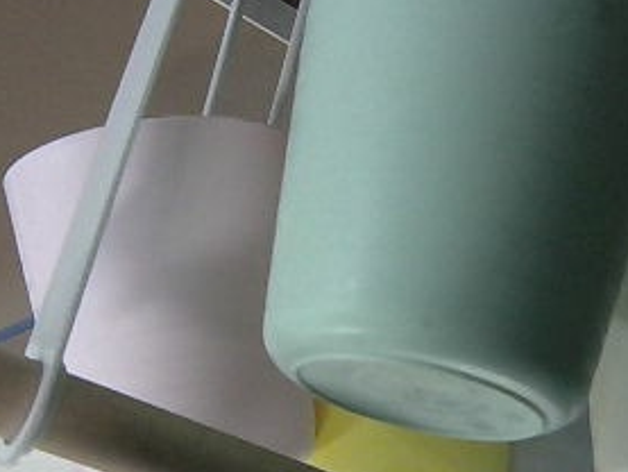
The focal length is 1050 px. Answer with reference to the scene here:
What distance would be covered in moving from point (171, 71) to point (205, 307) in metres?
0.155

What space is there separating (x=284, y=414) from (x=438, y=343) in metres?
0.100

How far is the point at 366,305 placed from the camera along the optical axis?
159 mm

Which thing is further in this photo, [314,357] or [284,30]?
[284,30]

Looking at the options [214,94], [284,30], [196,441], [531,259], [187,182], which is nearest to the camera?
[531,259]

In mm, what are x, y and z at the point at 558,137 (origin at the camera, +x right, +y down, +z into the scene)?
(39, -16, 166)

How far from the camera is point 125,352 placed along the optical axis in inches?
9.60

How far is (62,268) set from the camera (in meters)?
0.191

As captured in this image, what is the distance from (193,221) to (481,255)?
0.341 feet

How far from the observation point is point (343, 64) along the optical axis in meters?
0.179

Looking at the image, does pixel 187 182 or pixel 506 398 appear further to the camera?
pixel 187 182

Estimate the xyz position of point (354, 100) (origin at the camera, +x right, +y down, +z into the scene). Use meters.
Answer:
(0.007, -0.022, 0.174)

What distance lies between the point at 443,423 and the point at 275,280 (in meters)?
0.042

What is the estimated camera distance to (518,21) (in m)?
0.169

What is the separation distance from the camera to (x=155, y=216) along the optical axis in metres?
0.246

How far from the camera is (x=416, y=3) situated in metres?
0.174

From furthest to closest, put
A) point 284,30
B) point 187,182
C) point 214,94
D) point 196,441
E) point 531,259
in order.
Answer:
point 284,30 > point 214,94 > point 187,182 > point 196,441 > point 531,259

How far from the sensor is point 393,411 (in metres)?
0.192

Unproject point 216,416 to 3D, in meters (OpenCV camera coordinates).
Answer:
(-0.022, 0.041, 0.241)

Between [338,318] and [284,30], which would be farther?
[284,30]

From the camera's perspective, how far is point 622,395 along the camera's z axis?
20.6 cm

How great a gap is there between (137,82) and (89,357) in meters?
0.068
